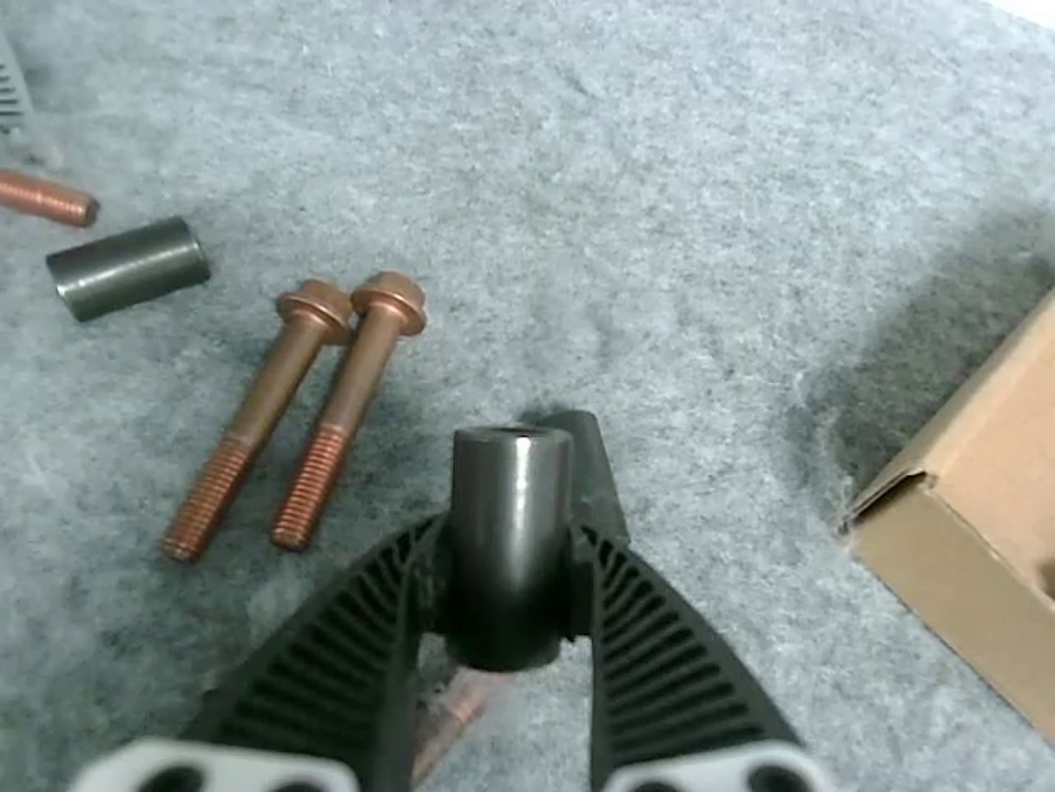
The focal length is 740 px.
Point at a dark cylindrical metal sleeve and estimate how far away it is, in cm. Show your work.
Position in the image: (104, 276)
Endpoints: (118, 234), (139, 300)
Apparent span = √((139 - 118)² + (300 - 234)²) = 69 px
True span ≈ 1.6 cm
Distance = focal length × true span / apparent span = 740 × 1.6 / 69 = 17.2 cm
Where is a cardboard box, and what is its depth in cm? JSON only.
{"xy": [953, 523], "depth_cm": 15.5}
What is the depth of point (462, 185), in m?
0.226
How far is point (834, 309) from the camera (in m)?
0.225
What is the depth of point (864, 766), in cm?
16.2
